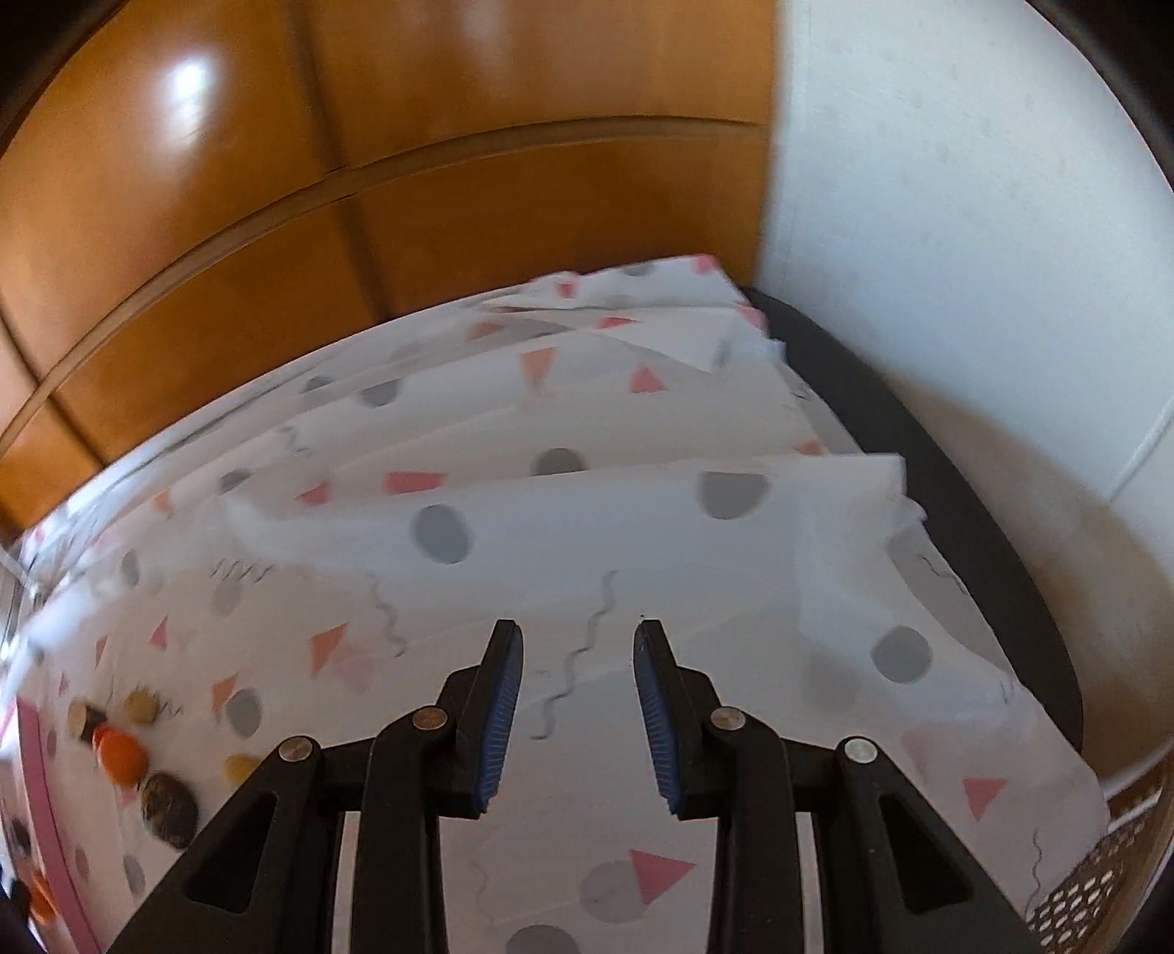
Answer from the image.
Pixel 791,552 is 3.2 cm above the table.
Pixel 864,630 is 2.6 cm above the table.
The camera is 20.2 cm above the table.
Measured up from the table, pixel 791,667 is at 0.0 cm.
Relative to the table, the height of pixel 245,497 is 1.9 cm.
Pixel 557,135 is 14.9 cm above the table.
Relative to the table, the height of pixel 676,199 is 7.5 cm.
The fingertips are 7.5 cm off the table.
